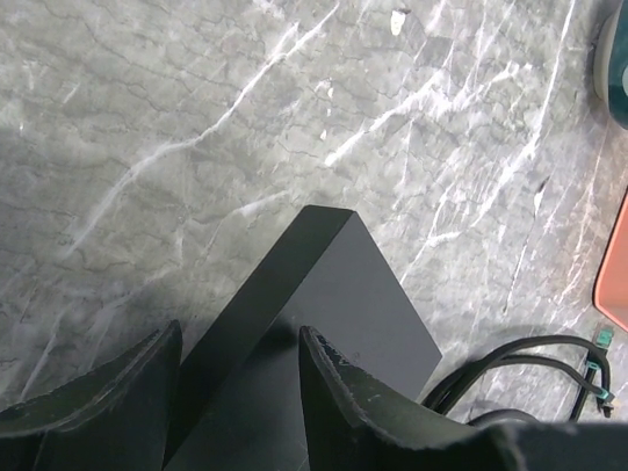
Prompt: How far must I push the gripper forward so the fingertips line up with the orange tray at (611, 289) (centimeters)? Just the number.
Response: 16.4

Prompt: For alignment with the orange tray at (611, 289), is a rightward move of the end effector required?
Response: Yes.

